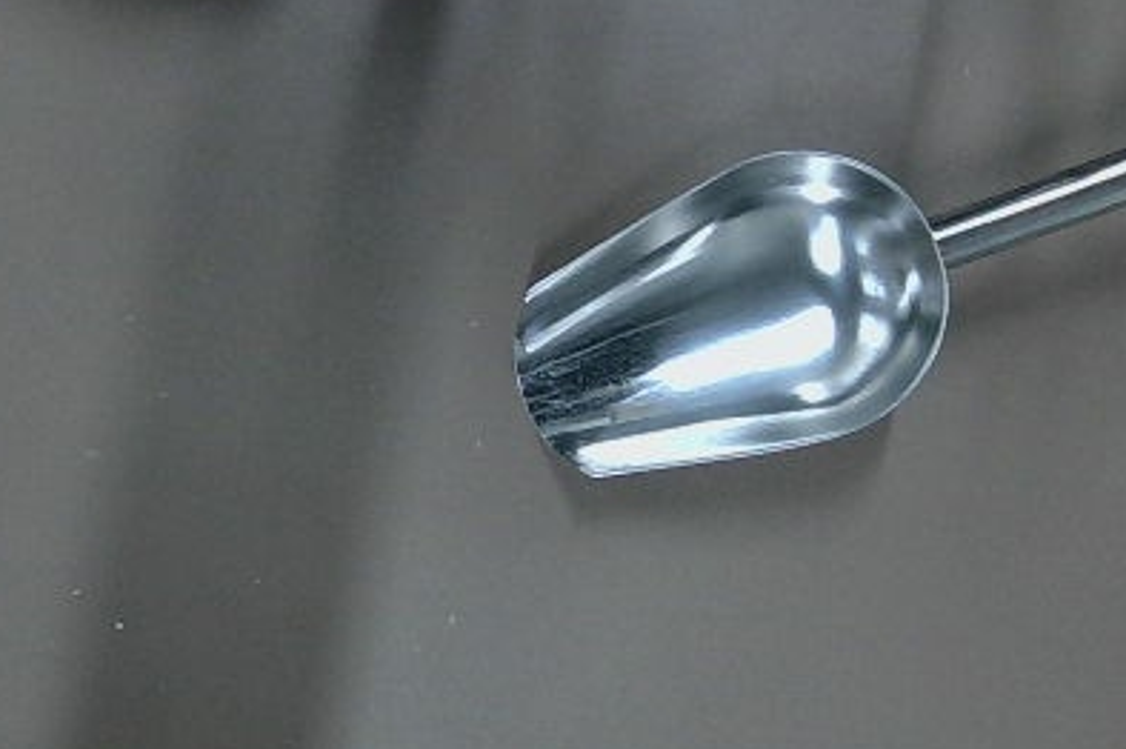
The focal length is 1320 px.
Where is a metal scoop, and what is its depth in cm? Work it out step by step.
Position in the image: (761, 318)
Edge pixels: (808, 153), (920, 375)
Apparent size = sqrt((920 - 808)^2 + (375 - 153)^2) = 249 px
Actual size ≈ 8.3 cm
Depth = focal length * actual size / apparent size = 1320 * 8.3 / 249 = 44.0 cm
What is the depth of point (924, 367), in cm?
43.3
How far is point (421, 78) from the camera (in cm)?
48.4
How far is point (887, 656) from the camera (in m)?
0.469
